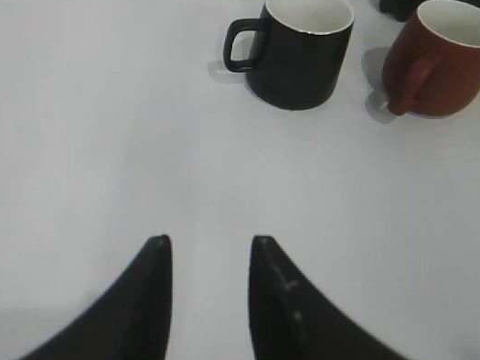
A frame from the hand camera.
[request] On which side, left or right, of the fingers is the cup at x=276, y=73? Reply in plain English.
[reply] Going by the photo, right.
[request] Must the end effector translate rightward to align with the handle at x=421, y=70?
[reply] Yes.
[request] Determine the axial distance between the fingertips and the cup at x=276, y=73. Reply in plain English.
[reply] About 311 mm.
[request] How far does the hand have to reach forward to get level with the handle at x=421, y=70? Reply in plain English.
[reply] Roughly 288 mm ahead of the tips.
